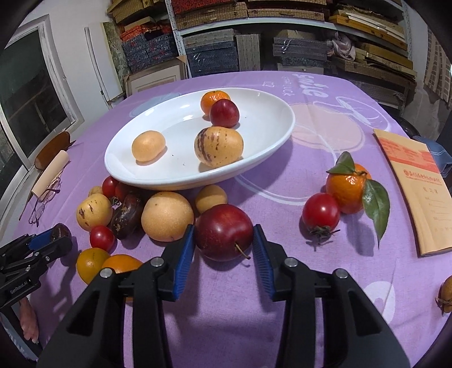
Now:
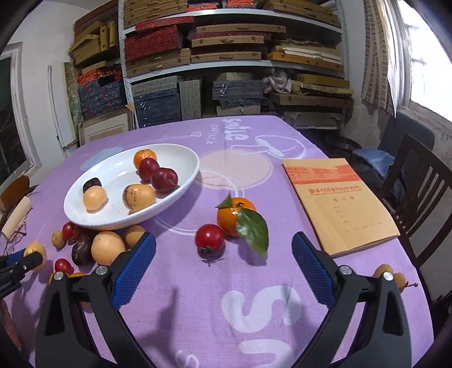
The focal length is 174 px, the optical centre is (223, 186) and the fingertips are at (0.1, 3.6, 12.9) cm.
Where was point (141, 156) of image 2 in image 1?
[212, 98]
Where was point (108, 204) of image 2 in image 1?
[166, 154]
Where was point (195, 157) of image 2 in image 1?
[286, 105]
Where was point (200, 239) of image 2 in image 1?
[313, 215]
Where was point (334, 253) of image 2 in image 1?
[426, 252]
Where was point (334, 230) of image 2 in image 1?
[427, 226]
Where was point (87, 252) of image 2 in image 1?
[135, 220]
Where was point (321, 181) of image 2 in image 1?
[412, 163]
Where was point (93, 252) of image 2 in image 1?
[146, 222]
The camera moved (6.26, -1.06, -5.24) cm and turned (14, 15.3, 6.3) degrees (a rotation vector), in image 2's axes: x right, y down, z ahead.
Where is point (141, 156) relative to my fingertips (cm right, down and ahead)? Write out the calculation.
In image 1: (212, 98)
Lens distortion: too large to triangulate
Estimated depth ≈ 29.9 cm
Right of the camera ≈ -15.3 cm
Down from the camera ≈ -5.6 cm
From the fingertips = (right, down, depth) - fingertips = (-15.3, -5.6, 29.9) - (0.1, 3.6, 12.9) = (-15.4, -9.2, 17.0) cm
Between the fingers? no
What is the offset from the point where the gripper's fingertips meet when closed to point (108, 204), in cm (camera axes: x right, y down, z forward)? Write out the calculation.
In image 1: (166, 154)
Lens distortion: too large to triangulate
Estimated depth ≈ 24.0 cm
Right of the camera ≈ -18.9 cm
Down from the camera ≈ 2.9 cm
From the fingertips = (right, down, depth) - fingertips = (-18.9, 2.9, 24.0) - (0.1, 3.6, 12.9) = (-19.0, -0.7, 11.1) cm
Between the fingers? no
